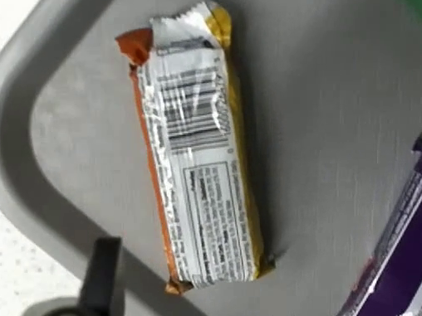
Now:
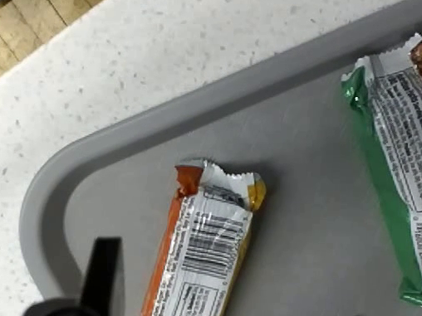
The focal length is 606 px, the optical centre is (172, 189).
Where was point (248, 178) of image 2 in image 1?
[202, 11]
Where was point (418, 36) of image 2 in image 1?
out of view
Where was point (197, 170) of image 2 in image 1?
[143, 32]
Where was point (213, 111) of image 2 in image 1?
out of view
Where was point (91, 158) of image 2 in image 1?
[21, 72]
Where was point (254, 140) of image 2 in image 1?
out of view
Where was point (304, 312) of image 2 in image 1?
[354, 153]
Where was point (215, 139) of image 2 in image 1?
out of view
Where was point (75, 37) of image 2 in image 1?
out of view
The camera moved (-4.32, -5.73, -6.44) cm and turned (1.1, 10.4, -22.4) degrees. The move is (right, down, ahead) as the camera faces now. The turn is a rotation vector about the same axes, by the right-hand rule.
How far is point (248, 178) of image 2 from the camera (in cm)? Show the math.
Match in image 1: (202, 11)
Lens distortion: small
With the camera's turn undone = (202, 11) rotated by (-1.1, -10.4, 22.4) degrees = (158, 27)
Disparity in y = 27 − 178 = -151 px
Pixels from centre = 27 − 189 = -162 px
Depth = (focal length × move down − pixels from centre × move ahead) ÷ disparity = (606 × (-5.73) − (-162) × (-6.44)) ÷ (-151) = (-3472.38 − 1043.28) ÷ (-151) = -4515.66 ÷ (-151) = 29.9 cm
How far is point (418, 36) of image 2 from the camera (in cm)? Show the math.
Match in image 1: out of view, so can't triangulate
Estimated depth ≈ 28.5 cm
